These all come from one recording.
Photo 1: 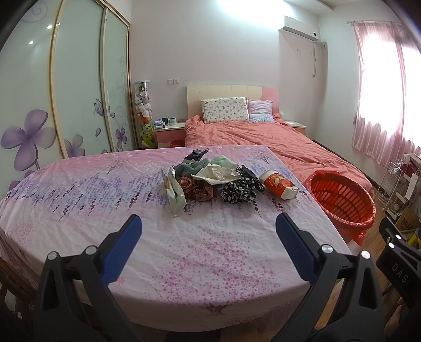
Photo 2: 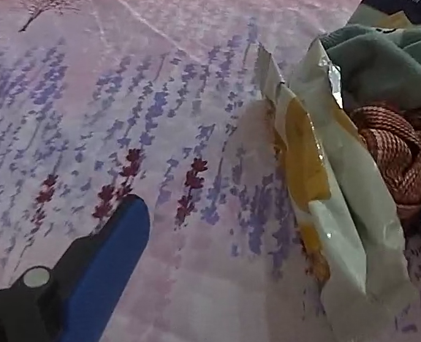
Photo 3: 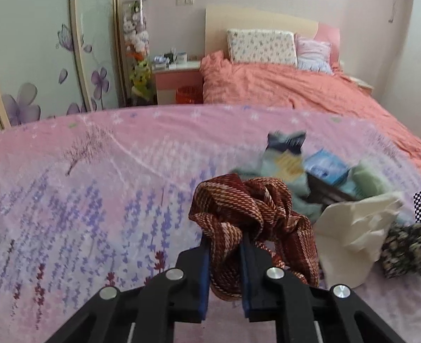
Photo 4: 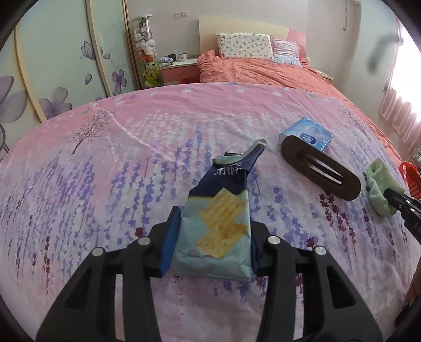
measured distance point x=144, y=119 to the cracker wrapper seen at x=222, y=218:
0.7 feet
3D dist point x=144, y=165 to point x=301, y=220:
0.6 feet
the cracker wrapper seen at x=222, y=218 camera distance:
0.3 feet
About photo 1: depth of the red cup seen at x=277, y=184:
1.1 feet
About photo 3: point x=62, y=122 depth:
1.3 feet
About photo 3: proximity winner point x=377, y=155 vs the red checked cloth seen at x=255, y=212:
the red checked cloth seen at x=255, y=212
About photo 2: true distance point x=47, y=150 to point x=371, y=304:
0.6 feet
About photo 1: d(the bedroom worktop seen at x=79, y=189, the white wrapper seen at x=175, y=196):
1.2 feet
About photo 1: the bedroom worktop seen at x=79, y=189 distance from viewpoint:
1.3 feet
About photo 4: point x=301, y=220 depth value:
0.4 feet
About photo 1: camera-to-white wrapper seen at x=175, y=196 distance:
1.1 feet
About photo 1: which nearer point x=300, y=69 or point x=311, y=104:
point x=300, y=69
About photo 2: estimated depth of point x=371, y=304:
0.4 feet
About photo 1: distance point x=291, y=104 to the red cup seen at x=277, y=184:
9.2 feet
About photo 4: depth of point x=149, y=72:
5.3 feet
